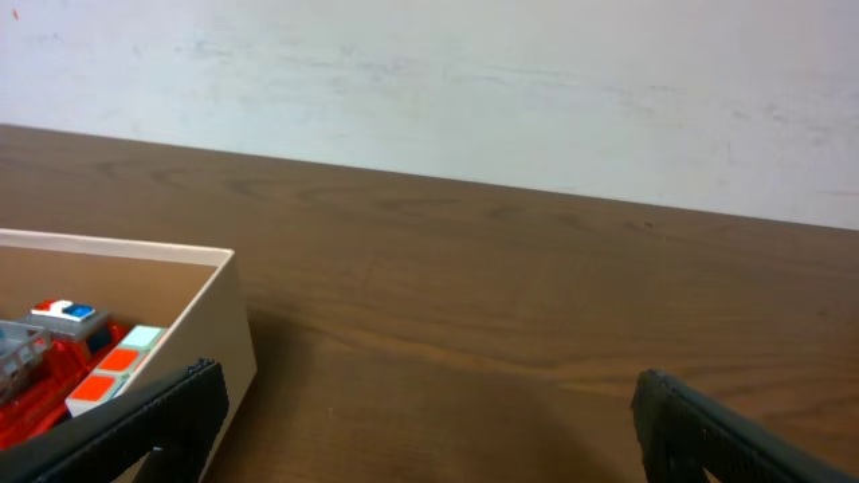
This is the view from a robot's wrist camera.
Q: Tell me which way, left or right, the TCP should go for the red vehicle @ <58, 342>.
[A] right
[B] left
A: B
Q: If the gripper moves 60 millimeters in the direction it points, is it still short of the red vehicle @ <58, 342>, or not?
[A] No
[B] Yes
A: B
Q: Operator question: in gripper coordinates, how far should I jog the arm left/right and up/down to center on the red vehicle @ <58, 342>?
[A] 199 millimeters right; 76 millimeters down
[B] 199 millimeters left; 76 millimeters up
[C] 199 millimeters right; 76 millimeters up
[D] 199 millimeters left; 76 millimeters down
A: D
